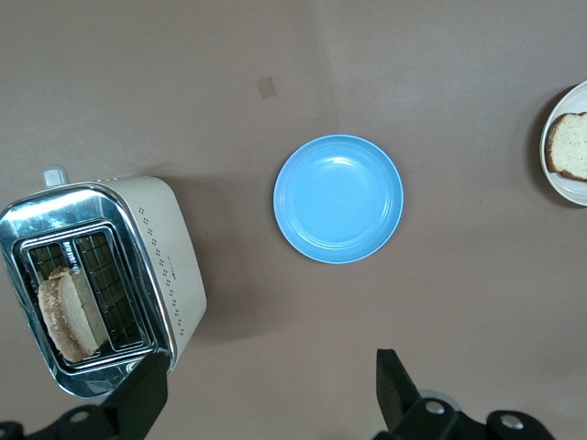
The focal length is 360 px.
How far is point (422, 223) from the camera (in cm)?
57.7
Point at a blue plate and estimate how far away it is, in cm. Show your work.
Location: (339, 192)
Edge pixels: (273, 199), (403, 199)
Size in pixels = 403 - 273 = 130 px
True size ~ 20.0 cm
Depth = focal length * true size / size in pixels = 360 * 20.0 / 130 = 55.4 cm
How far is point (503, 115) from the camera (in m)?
0.55
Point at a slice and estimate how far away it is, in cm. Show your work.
Location: (567, 132)
Edge pixels: (566, 114), (566, 177)
Size in pixels = 177 - 114 = 63 px
True size ~ 9.7 cm
Depth = focal length * true size / size in pixels = 360 * 9.7 / 63 = 55.4 cm
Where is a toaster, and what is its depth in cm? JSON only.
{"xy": [116, 231], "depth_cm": 38.6}
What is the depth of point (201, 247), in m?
0.58
